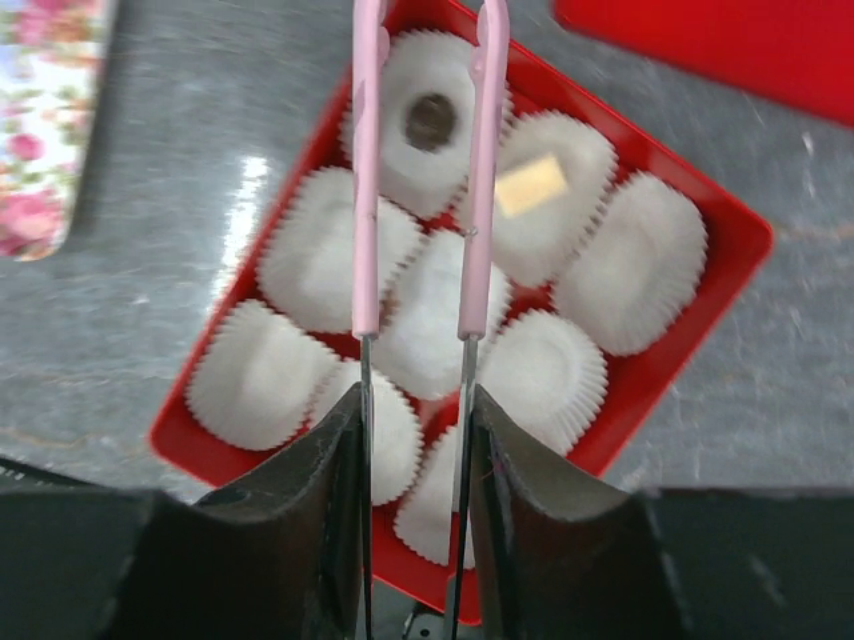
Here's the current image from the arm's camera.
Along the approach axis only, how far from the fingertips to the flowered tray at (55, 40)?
The remaining forward travel before the fingers are even with the flowered tray is 20.1 centimetres.
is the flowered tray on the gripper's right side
No
